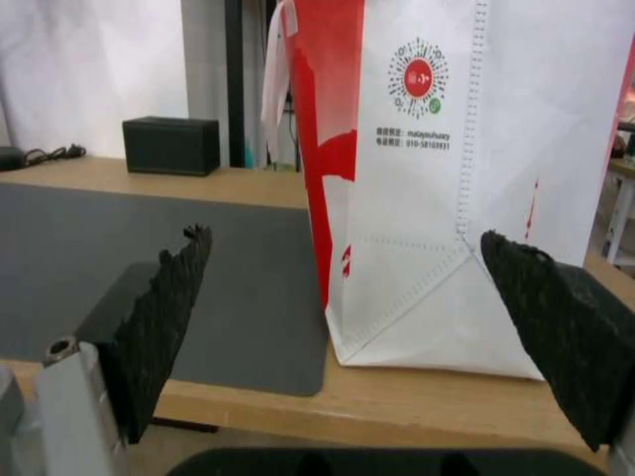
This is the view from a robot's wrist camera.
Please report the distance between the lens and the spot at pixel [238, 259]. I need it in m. approximately 0.477 meters
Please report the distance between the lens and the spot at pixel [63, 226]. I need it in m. approximately 0.533 meters
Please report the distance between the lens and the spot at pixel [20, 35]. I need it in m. approximately 0.878 meters
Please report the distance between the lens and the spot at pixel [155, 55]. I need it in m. approximately 0.851 meters
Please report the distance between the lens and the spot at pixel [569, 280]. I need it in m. approximately 0.086 meters
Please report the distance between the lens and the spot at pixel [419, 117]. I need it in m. approximately 0.247 meters
